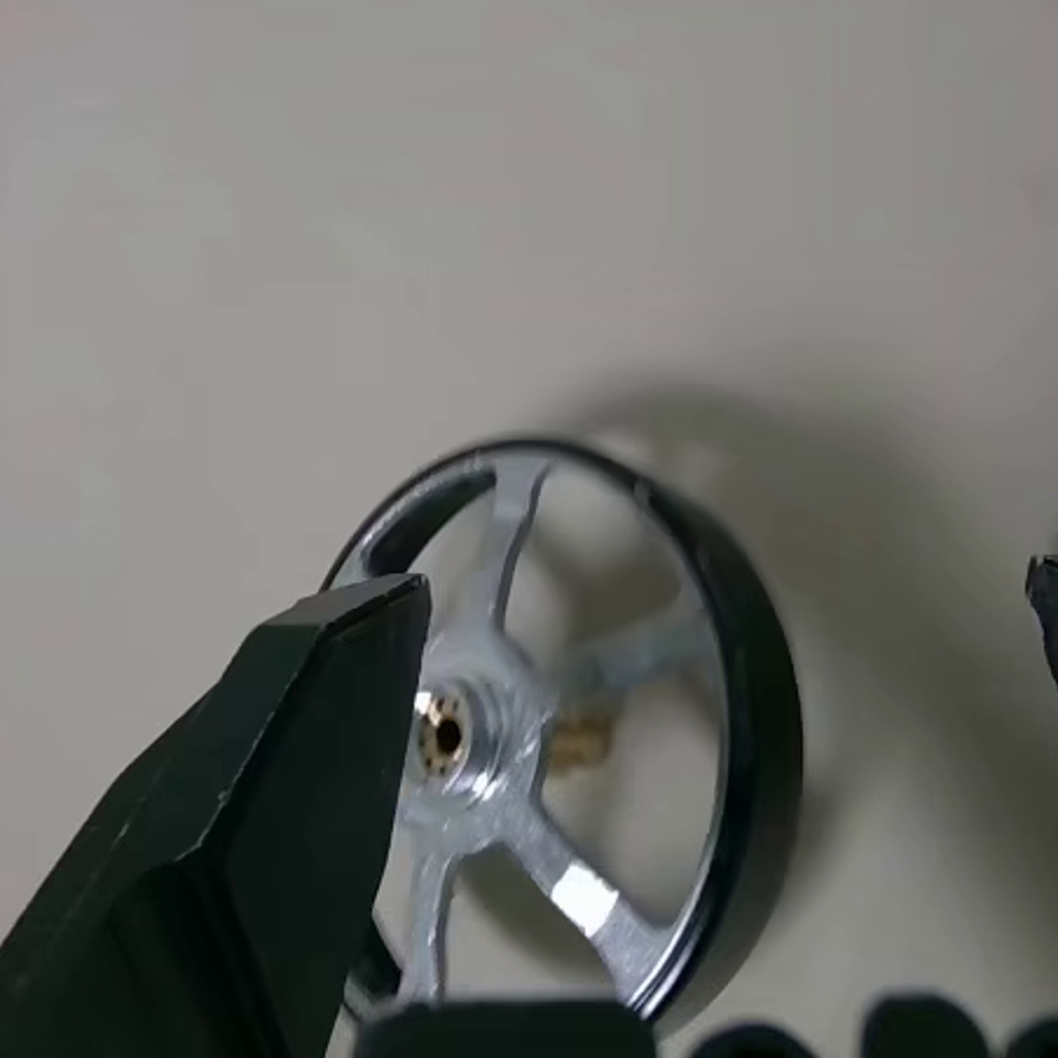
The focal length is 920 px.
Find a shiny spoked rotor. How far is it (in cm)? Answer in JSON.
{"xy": [497, 712], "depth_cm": 12.5}
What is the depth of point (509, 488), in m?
0.122
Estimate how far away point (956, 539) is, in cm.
11.6
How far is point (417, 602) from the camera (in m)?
0.099
